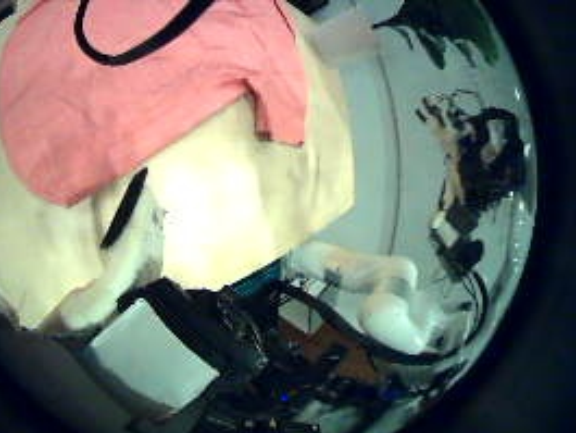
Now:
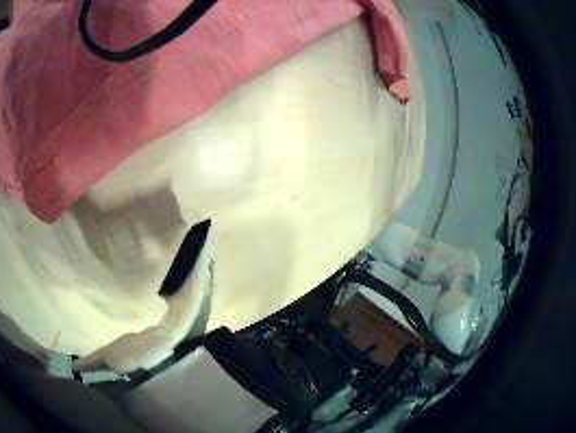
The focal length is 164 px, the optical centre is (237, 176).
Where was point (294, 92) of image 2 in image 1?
[179, 159]
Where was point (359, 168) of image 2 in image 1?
[241, 198]
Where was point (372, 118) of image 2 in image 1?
[252, 164]
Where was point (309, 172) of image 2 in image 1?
[192, 200]
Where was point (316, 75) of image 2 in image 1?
[195, 147]
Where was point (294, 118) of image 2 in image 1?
[179, 172]
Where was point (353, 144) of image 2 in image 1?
[230, 183]
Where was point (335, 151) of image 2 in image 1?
[213, 187]
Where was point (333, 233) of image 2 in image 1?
[226, 242]
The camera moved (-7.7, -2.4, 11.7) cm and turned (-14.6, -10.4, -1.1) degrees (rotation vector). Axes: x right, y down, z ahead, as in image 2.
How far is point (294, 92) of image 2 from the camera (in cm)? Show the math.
In image 1: (179, 159)
Lens distortion: too large to triangulate
Depth ≈ 9.9 cm
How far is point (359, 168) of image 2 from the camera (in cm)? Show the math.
In image 1: (241, 198)
Lens distortion: too large to triangulate
Depth ≈ 15.3 cm
